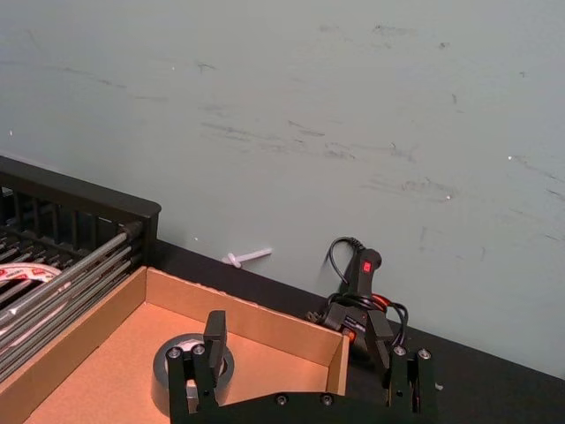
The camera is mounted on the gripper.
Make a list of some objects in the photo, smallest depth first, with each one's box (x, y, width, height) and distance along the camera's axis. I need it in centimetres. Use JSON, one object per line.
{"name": "gray tape roll", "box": [151, 333, 84, 83], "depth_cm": 24.3}
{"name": "cardboard box", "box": [0, 268, 349, 156], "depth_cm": 26.7}
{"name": "black power tool", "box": [306, 237, 102, 140], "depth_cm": 32.6}
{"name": "black rack with metal rods", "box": [0, 156, 161, 226], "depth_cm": 34.5}
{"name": "white plastic anchor", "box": [222, 248, 50, 21], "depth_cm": 42.6}

